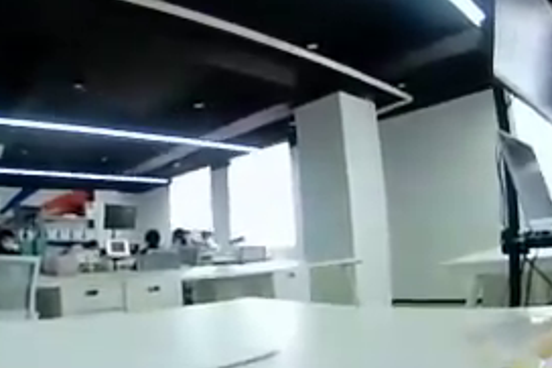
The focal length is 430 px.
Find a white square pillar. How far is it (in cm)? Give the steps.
Pixel: (339, 147)
Edge pixels: (301, 202), (384, 199)
Size in the image = sqrt((384 - 301)**2 + (202 - 199)**2) = 83 px
Real size ~ 100.1 cm
Distance from the camera = focal length * real size / size in the image = 430 * 100.1 / 83 = 518.6 cm
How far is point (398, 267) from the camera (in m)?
5.406
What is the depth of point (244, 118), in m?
5.927
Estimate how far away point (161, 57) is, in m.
4.091
